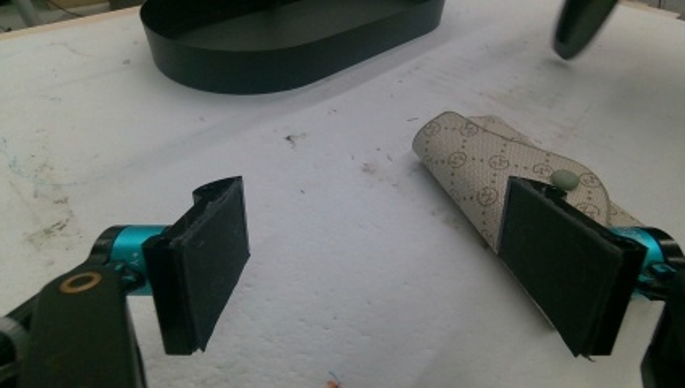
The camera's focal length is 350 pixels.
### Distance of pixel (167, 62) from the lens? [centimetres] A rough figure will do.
24

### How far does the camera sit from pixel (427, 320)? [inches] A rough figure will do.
5

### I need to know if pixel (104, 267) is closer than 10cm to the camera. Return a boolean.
True

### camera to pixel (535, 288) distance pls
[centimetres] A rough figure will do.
9

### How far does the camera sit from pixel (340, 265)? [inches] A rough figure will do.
6

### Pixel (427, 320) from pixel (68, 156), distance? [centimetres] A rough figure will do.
20

